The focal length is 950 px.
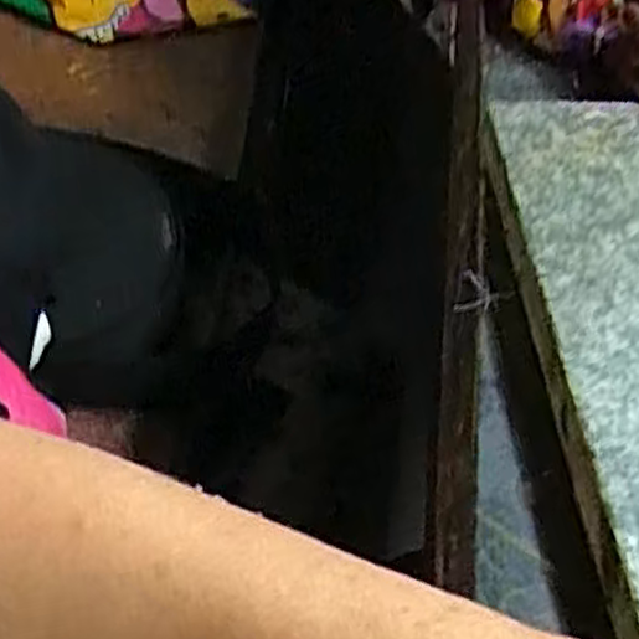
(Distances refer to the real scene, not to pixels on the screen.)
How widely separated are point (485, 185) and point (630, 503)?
170mm

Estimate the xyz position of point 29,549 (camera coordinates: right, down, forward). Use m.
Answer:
(-0.074, 0.058, 0.232)

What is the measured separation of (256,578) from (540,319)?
168 mm

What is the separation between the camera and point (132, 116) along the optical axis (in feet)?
2.70

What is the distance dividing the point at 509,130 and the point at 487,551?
0.19 meters

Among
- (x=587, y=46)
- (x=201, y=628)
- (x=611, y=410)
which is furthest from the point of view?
(x=587, y=46)

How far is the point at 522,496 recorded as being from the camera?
0.31 metres

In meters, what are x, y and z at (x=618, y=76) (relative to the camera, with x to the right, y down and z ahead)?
(0.136, -0.108, 0.459)

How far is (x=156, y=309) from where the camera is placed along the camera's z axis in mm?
662

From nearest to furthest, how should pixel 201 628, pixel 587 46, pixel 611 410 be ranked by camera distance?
pixel 201 628
pixel 611 410
pixel 587 46

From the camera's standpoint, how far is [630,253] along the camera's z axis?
0.37m

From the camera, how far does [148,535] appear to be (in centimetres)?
23.6

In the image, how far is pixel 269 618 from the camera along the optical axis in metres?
0.22

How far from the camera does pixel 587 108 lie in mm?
423

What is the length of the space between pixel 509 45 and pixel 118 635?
35.6 cm

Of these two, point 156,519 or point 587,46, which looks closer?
point 156,519

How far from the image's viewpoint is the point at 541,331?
347 mm

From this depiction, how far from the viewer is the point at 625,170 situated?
399mm

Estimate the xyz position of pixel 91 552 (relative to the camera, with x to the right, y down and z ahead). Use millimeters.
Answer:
(-58, 59, 232)

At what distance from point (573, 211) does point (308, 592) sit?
0.21 meters

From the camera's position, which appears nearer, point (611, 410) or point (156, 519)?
point (156, 519)

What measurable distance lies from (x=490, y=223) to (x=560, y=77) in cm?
10.8
